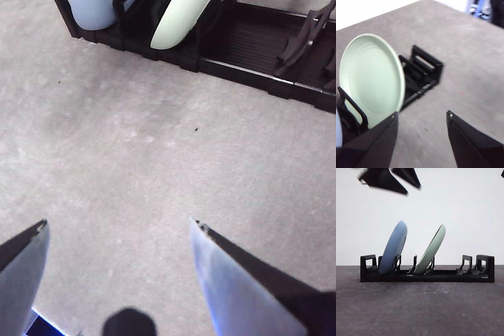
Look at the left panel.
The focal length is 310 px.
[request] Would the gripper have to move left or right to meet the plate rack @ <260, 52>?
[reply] right
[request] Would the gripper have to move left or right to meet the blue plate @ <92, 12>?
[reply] left
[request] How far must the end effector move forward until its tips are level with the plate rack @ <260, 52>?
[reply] about 30.0 cm
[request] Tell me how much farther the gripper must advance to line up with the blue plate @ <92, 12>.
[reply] about 32.4 cm
